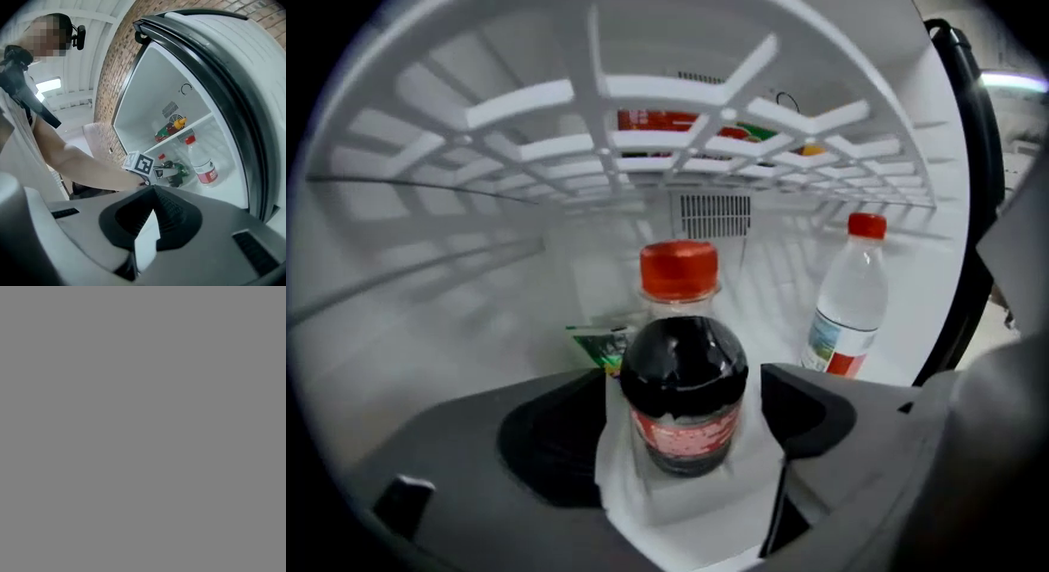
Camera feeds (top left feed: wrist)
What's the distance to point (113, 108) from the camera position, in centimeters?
109.8 centimeters

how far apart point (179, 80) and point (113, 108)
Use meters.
1.028 meters

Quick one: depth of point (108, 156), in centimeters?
217.6 centimeters

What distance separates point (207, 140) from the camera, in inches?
11.1 inches

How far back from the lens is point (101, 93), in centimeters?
127.8 centimeters

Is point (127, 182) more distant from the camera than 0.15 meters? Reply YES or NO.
YES

